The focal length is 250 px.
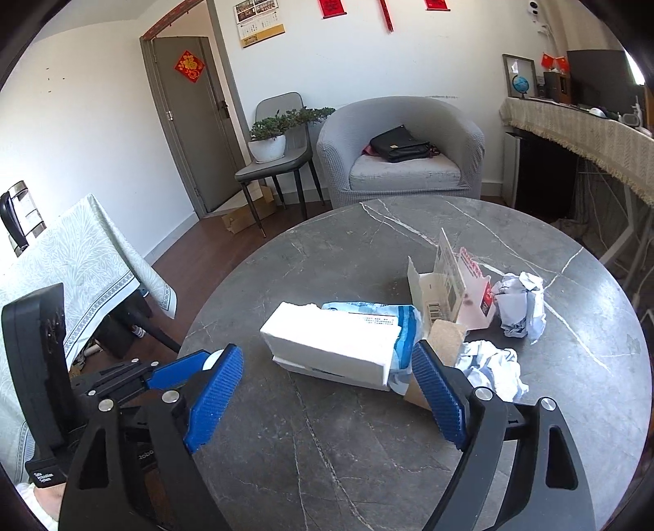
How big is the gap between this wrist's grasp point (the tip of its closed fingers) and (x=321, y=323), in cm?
1.2

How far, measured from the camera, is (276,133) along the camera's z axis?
1.12 metres

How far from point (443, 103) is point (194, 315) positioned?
1643 mm

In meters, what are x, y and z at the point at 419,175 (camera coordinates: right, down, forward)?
(0.376, -0.405, 0.910)

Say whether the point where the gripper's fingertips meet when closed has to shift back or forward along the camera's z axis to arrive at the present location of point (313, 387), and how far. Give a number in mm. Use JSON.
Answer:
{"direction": "forward", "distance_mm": 34}

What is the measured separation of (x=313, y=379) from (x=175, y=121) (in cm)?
252.7

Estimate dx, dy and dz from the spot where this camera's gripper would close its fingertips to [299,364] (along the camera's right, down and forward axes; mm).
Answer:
(-18, 18, 18)

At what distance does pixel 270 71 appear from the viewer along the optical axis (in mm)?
1209

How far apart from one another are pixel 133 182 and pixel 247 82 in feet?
3.82

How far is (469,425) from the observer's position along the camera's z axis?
0.195ft

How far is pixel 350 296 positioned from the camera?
8.92 inches

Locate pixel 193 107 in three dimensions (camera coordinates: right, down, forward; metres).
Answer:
(-1.312, -1.656, 1.803)

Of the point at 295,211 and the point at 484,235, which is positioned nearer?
the point at 484,235

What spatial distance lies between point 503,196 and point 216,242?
2.00 metres

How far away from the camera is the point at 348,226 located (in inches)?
12.87

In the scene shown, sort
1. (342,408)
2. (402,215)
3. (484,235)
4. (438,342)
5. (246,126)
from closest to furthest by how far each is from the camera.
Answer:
(438,342) → (342,408) → (484,235) → (402,215) → (246,126)

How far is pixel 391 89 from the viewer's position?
45.33 inches

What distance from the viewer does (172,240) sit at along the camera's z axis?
1912 millimetres

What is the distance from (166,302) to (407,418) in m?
0.68

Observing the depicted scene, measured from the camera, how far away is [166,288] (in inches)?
23.75

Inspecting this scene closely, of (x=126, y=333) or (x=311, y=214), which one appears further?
(x=311, y=214)

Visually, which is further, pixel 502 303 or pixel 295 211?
pixel 295 211

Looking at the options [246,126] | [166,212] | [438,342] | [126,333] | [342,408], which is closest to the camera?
[438,342]

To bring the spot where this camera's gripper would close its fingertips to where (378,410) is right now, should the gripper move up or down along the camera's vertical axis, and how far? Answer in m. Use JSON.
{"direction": "down", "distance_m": 0.049}

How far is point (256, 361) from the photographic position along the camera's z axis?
190 mm

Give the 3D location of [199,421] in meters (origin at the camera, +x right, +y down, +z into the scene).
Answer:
(-0.042, 0.048, 0.065)

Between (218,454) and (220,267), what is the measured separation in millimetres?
1372
